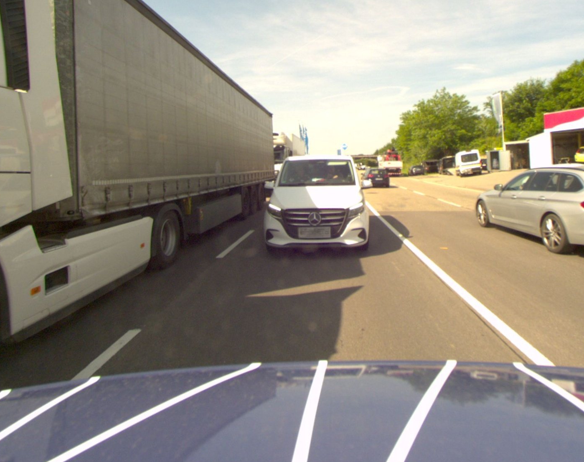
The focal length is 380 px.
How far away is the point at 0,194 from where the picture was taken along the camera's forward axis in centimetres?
331

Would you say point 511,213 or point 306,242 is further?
point 511,213

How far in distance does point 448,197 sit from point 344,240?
1378 centimetres

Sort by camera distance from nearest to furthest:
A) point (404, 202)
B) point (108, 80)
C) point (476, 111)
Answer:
point (108, 80) → point (404, 202) → point (476, 111)

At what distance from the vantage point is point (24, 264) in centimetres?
361

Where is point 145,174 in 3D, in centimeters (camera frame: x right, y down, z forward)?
(-204, -83, 552)

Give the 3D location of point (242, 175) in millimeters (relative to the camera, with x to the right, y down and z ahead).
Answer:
(-1384, -1644, 11088)

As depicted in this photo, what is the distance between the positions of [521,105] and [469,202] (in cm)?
3504

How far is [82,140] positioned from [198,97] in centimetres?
379

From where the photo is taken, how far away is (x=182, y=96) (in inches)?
267

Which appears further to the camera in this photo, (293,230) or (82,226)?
(293,230)

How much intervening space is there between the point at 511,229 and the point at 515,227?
0.17 metres

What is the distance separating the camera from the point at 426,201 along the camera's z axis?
1664 cm

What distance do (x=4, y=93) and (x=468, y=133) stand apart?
59961mm

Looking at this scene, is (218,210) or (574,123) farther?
(574,123)

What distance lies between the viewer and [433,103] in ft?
178

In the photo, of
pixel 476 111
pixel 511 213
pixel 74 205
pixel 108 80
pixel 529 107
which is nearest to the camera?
pixel 74 205

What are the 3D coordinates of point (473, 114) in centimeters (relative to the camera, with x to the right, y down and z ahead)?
(2647, -1669, 5110)

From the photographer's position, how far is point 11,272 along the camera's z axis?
3446 millimetres

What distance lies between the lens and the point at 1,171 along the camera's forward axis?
3.24 metres

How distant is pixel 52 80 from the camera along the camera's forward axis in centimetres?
376

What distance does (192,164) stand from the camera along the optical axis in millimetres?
7290

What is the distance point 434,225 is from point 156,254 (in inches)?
285
